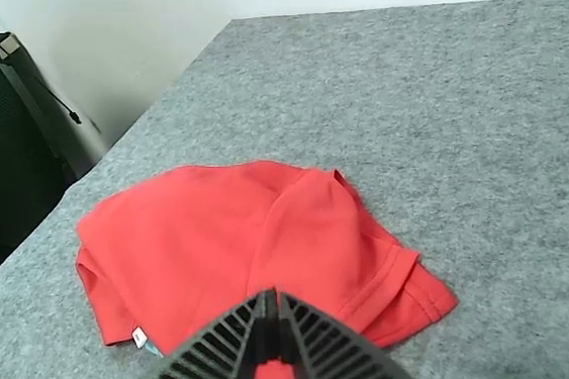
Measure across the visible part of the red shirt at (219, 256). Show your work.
Real size ≈ 23.7 cm
Edge pixels: (77, 262), (411, 249)
Apparent size = √((411 − 77)² + (262 − 249)²) = 334 px
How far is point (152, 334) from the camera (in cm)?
26.4
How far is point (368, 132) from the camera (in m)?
0.370
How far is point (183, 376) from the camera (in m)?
0.093
